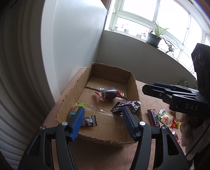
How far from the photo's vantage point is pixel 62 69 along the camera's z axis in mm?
215

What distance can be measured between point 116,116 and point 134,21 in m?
1.492

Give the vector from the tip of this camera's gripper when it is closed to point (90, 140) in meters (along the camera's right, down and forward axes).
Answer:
(-0.027, 0.072, 0.003)

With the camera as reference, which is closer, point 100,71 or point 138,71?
point 100,71

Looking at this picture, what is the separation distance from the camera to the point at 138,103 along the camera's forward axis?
18.2cm

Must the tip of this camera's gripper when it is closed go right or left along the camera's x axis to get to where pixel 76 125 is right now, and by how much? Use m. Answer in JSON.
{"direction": "left", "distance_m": 0.030}

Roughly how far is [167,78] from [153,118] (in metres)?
0.835

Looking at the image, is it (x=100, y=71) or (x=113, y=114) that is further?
(x=100, y=71)

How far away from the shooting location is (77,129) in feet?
0.267

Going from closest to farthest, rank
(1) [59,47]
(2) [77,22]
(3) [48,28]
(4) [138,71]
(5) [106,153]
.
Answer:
(3) [48,28]
(5) [106,153]
(1) [59,47]
(2) [77,22]
(4) [138,71]

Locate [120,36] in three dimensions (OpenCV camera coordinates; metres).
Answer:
(0.150, -0.448, 0.594)

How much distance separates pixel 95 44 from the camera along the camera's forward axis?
0.519 m

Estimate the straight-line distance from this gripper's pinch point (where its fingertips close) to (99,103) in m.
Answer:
0.105

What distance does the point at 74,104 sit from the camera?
8.03 inches

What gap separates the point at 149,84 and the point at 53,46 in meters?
0.957

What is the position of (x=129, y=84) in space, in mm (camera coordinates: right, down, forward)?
(98, -10, 298)

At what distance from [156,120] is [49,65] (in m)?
0.330

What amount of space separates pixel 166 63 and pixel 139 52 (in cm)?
35.4

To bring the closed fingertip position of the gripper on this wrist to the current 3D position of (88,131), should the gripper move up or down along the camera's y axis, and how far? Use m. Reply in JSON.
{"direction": "down", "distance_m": 0.069}

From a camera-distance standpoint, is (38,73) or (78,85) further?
(78,85)

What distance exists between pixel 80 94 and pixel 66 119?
99mm

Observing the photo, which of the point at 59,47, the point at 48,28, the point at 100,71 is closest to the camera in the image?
the point at 48,28

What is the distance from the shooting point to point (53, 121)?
0.166 meters

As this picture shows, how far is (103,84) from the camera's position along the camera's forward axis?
0.305m

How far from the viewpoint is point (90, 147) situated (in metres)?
0.138

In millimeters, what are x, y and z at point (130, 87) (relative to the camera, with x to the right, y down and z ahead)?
(96, 2, 273)

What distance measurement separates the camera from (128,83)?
1.017ft
